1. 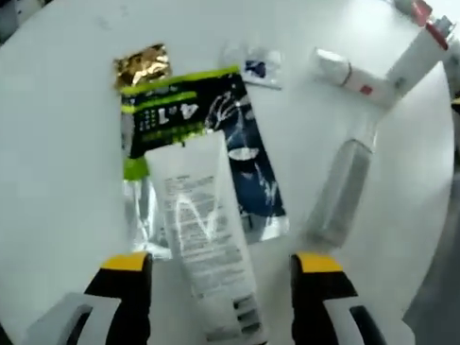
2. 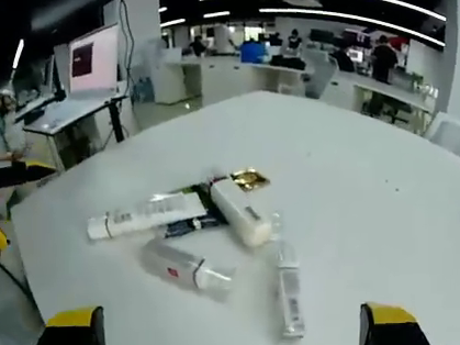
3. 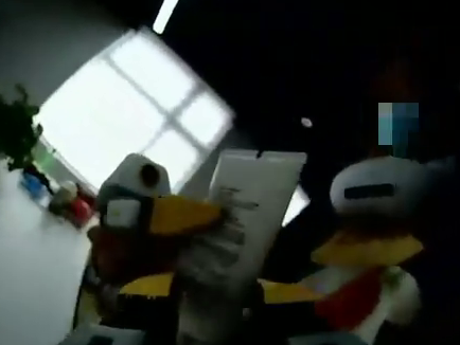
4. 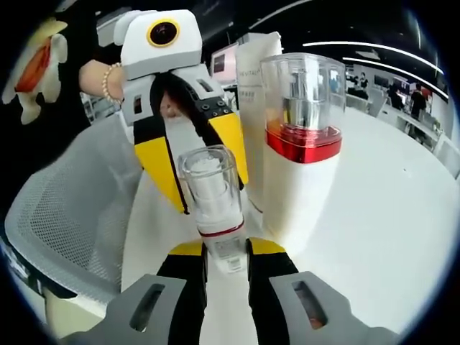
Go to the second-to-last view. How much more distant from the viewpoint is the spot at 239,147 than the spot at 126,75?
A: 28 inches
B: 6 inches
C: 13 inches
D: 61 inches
A
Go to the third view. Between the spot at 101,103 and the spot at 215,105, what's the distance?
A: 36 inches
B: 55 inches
B
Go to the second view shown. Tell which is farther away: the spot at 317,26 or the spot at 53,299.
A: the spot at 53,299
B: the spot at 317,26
B
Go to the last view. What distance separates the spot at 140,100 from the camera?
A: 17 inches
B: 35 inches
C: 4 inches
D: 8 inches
C
